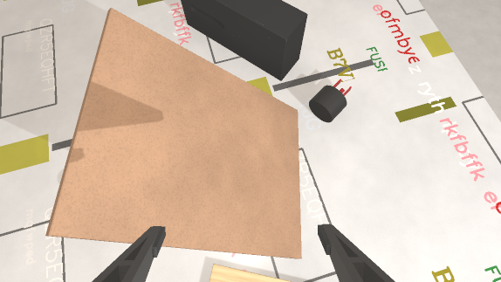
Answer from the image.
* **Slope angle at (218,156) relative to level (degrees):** 47
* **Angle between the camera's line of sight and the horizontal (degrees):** 70
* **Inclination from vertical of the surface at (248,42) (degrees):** 0
